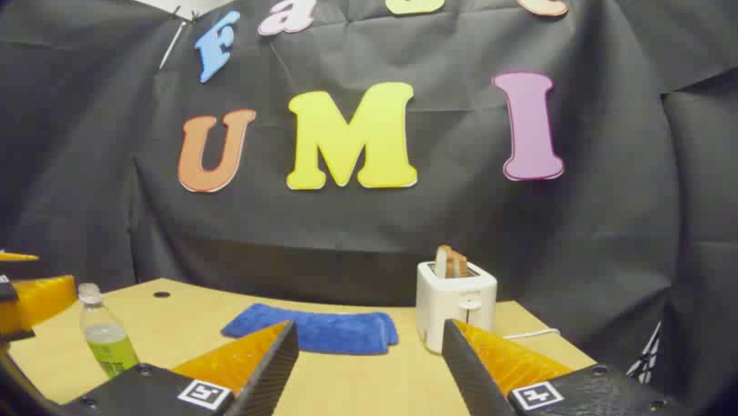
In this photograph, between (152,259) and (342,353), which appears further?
(152,259)

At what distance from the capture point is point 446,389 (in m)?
0.355

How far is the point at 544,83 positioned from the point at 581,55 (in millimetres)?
188

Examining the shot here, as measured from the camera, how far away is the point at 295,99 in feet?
2.581

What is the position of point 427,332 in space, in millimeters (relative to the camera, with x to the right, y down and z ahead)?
(107, 260, 489)

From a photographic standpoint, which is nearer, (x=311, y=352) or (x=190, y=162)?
(x=311, y=352)

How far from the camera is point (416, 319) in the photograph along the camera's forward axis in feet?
2.050

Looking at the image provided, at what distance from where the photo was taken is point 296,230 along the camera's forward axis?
2.473 feet

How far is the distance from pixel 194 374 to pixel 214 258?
2.745ft

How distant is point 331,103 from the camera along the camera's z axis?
0.761m

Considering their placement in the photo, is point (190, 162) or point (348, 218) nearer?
point (348, 218)

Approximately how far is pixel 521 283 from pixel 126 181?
4.558 ft

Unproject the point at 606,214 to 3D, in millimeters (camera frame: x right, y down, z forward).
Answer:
(565, 26, 534)

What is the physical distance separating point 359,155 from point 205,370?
2.245 feet

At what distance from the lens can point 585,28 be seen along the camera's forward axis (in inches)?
20.58

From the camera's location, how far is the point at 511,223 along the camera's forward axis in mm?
636

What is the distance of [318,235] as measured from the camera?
0.743 metres
